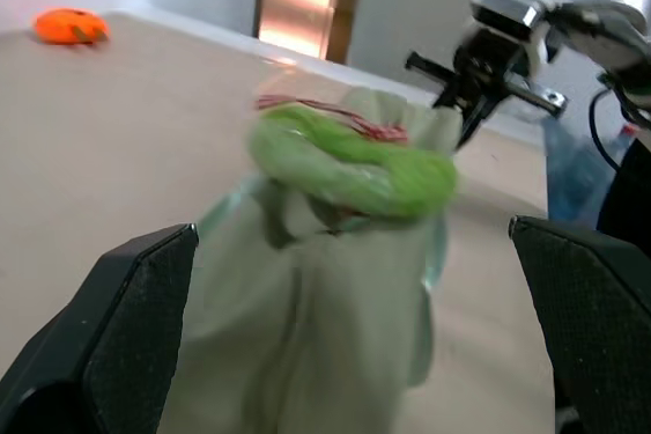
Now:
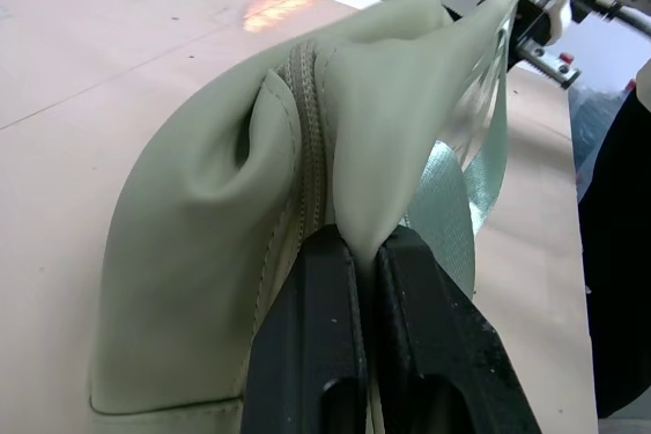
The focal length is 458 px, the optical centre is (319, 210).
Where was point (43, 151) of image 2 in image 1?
[88, 237]
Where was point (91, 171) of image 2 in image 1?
hidden
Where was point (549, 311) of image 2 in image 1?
[516, 363]
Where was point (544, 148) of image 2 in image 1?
[519, 211]
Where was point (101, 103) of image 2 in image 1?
[132, 191]
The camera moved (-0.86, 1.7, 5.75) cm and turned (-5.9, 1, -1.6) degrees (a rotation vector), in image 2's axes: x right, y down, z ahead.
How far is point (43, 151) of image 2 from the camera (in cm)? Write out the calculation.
Match in image 1: (88, 237)
Lens distortion: small
Corrected for the turn = (88, 237) rotated by (5.9, -1, 1.6) degrees = (78, 183)
Shift in x = 78 - 43 = 35 px
Pixels from centre = 78 - 319 = -241 px
Depth = (focal length * move right - pixels from centre * move ahead) / shift = (458 * (-0.86) - (-241) * 5.75) / 35 = (-393.88 - (-1385.75)) / 35 = 991.87 / 35 = 28.3 cm
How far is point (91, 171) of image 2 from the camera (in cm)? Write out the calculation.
Match in image 1: hidden, so can't triangulate
Estimated depth: about 27.1 cm
